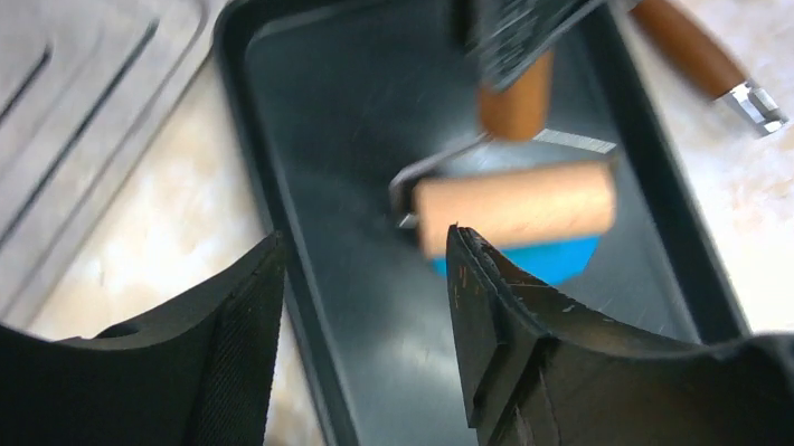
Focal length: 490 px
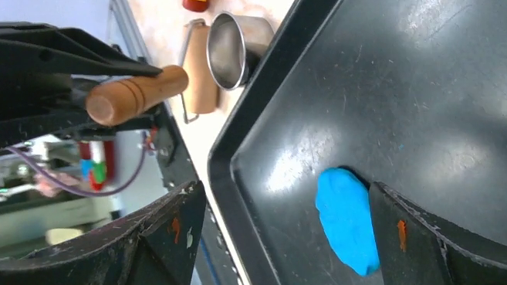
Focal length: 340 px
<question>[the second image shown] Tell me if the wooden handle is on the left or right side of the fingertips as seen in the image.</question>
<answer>Left</answer>
